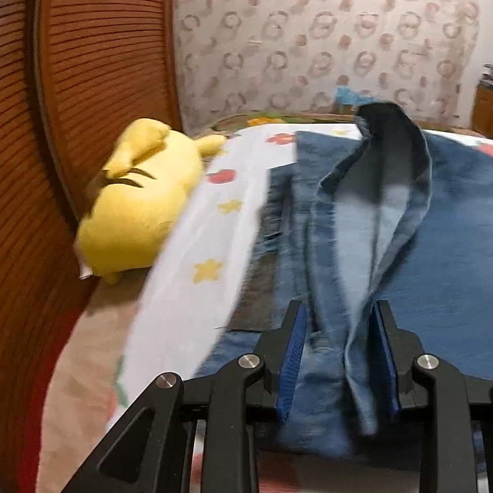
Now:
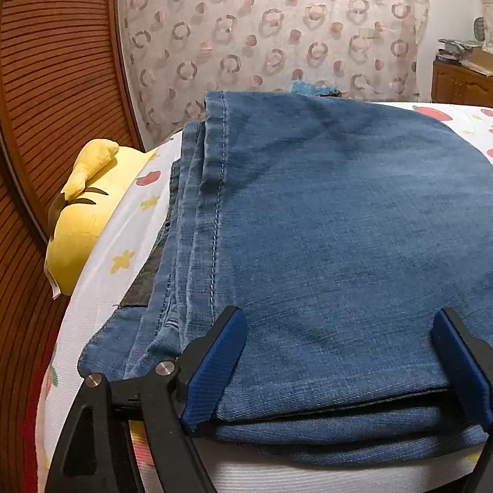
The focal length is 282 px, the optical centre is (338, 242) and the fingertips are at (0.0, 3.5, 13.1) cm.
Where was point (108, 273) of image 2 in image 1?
[189, 281]
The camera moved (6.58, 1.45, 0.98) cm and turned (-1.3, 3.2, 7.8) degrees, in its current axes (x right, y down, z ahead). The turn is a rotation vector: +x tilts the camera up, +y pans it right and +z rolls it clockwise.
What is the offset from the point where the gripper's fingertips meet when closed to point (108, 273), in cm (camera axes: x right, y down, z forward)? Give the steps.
Same point in image 1: (189, 281)
Lens distortion: too large to triangulate
Estimated depth ≈ 15.7 cm
Right of the camera ≈ -17.2 cm
Down from the camera ≈ 2.2 cm
Offset = (right, down, depth) - fingertips = (-17.2, 2.2, 15.7) - (0.0, 3.5, 13.1) = (-17.2, -1.3, 2.6) cm
Between the fingers? no
